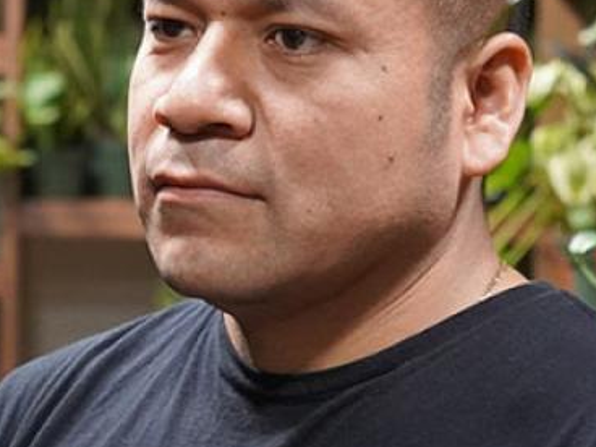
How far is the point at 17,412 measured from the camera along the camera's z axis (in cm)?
146

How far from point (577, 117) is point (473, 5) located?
1843mm

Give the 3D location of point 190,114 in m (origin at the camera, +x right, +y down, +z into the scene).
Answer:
(-0.06, -0.06, 1.24)

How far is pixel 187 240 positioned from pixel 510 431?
19 centimetres

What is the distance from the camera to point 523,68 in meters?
1.34

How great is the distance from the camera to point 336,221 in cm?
125

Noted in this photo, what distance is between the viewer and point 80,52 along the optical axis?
4.39 meters

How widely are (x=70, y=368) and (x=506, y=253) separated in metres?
1.85

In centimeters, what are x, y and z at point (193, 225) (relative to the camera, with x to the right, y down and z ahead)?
(-5, 0, 125)

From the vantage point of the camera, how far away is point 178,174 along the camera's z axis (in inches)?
49.1

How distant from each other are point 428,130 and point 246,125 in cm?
10

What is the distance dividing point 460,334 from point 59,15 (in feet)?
10.6

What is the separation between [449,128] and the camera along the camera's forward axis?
4.23 ft

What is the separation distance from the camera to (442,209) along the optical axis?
129 cm

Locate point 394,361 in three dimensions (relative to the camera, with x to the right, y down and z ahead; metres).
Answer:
(0.05, 0.07, 1.30)

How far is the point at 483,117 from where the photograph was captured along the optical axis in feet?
4.35

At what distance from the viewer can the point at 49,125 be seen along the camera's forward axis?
4.38 meters

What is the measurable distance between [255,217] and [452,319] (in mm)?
136
